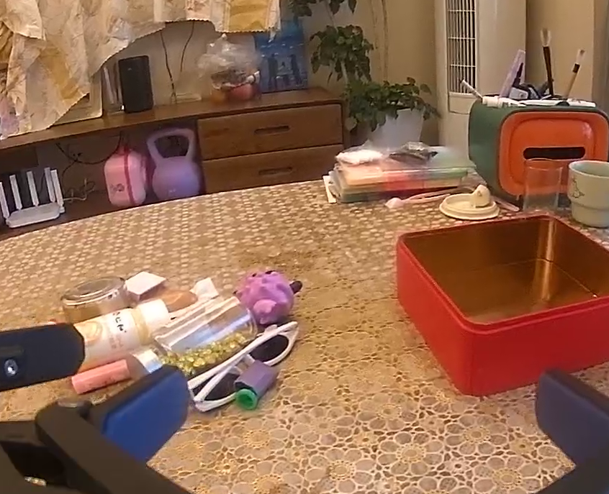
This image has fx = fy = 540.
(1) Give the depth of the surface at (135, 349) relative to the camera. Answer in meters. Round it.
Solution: about 0.44 m
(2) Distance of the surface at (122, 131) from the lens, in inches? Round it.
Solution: about 71 in
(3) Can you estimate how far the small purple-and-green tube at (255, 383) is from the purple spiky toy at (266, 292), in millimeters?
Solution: about 103 mm
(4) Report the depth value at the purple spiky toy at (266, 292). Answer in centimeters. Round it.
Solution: about 47 cm
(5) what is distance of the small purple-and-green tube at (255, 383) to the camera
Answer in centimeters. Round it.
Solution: about 39 cm
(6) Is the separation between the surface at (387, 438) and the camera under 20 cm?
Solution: nope
